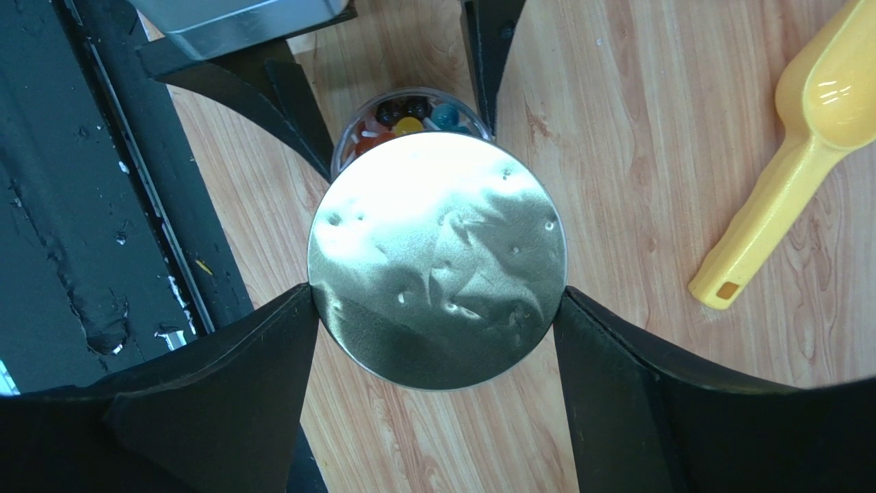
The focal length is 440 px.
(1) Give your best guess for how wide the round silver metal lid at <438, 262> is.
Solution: About 78 millimetres.
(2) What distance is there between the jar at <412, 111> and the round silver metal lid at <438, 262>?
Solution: About 96 millimetres.
